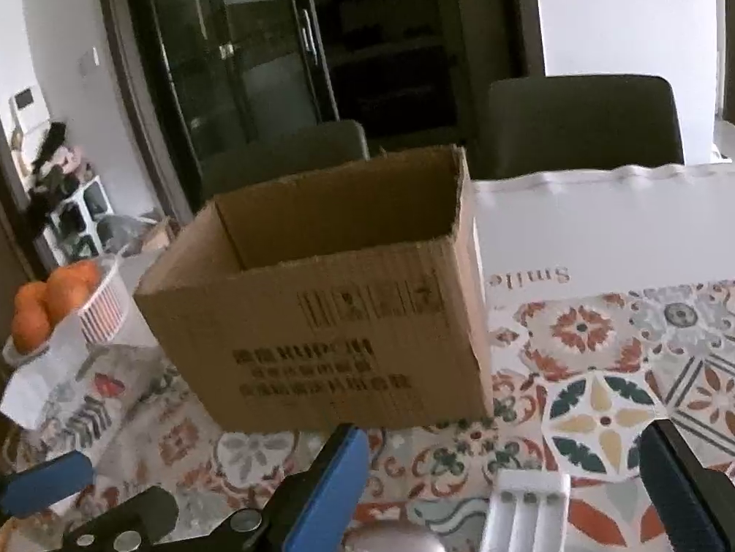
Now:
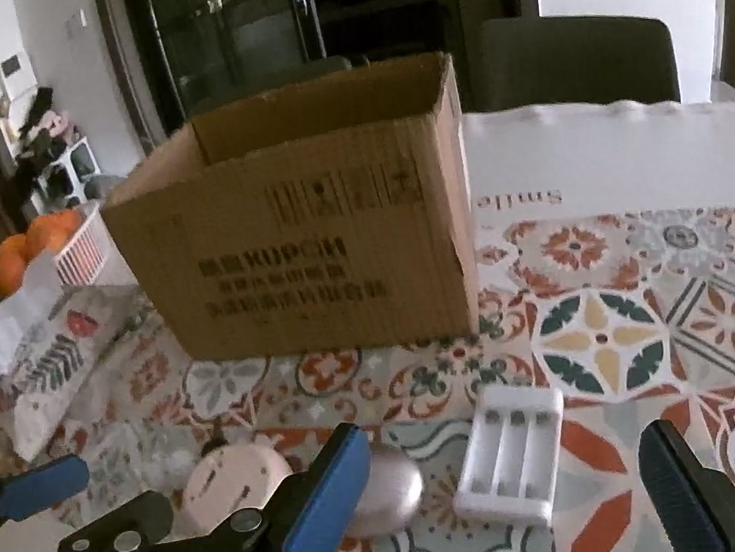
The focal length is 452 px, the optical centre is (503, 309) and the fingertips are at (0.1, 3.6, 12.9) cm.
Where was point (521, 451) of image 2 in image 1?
[533, 528]
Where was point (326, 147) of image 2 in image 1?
[354, 263]
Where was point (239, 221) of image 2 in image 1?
[272, 320]
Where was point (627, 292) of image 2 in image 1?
[630, 374]
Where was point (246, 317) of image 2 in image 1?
[276, 398]
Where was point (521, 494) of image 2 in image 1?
out of view
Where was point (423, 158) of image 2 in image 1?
[444, 276]
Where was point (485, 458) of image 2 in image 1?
[501, 534]
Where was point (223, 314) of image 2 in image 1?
[254, 395]
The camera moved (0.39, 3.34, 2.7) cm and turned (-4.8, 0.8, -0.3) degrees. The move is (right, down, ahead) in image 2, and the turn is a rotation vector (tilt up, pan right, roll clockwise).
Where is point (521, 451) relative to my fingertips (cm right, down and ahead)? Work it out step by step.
Same point in image 1: (533, 528)
Lens distortion: too large to triangulate
Estimated depth: about 22.2 cm
Right of the camera: about 0.9 cm
Down from the camera: about 7.2 cm
Offset = (right, down, depth) - fingertips = (0.9, 7.2, 22.2) - (0.1, 3.6, 12.9) = (0.8, 3.6, 9.3) cm
Would closing now pinch that exact spot? no
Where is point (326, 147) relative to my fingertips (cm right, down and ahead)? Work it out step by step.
Same point in image 1: (354, 263)
Lens distortion: too large to triangulate
Estimated depth: about 18.9 cm
Right of the camera: about -8.2 cm
Down from the camera: about -7.5 cm
Offset = (right, down, depth) - fingertips = (-8.2, -7.5, 18.9) - (0.1, 3.6, 12.9) = (-8.3, -11.1, 6.0) cm
Would closing now pinch that exact spot? no
